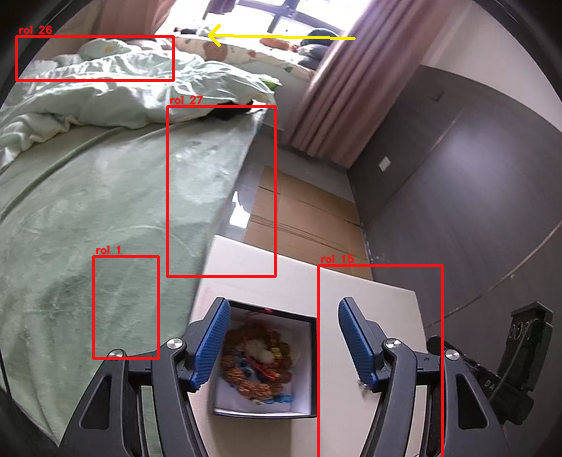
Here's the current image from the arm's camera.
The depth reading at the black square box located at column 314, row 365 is 8 in.
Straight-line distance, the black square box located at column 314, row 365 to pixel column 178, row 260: 8 in.
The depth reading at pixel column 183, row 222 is 12 in.
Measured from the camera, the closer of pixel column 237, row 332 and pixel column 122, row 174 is pixel column 237, row 332.
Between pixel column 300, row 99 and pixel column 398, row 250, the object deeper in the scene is pixel column 300, row 99.
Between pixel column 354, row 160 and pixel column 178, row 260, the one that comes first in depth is pixel column 178, row 260.
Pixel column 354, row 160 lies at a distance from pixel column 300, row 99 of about 25 in.
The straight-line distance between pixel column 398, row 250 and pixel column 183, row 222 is 38 in.
